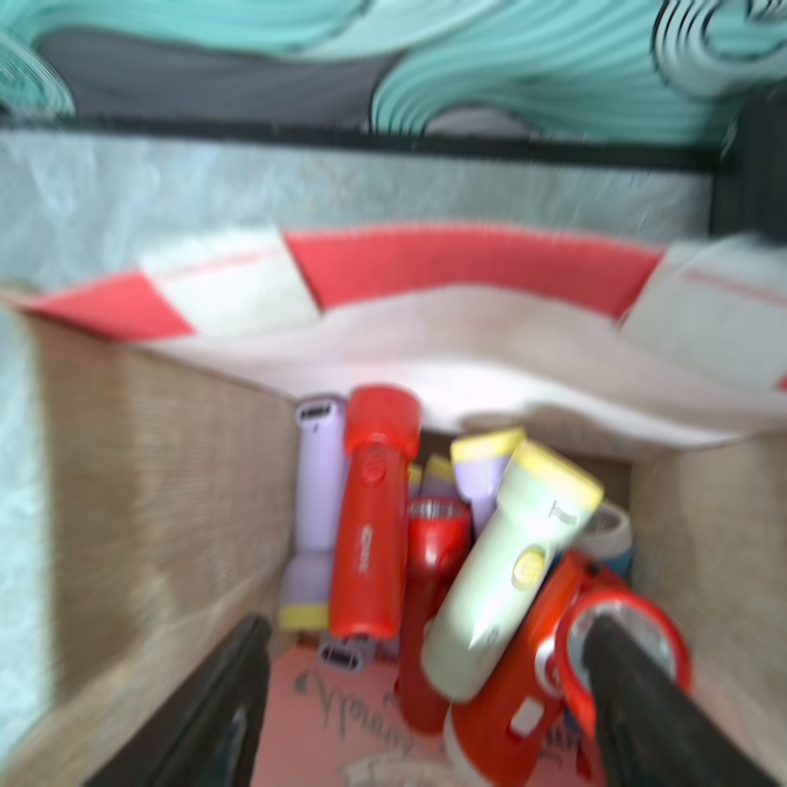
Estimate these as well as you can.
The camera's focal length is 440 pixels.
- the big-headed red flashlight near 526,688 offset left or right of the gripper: right: 0.051 meters
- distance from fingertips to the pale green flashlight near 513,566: 0.129 meters
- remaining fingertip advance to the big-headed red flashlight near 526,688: 0.066 meters
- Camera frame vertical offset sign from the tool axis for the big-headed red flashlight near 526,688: down
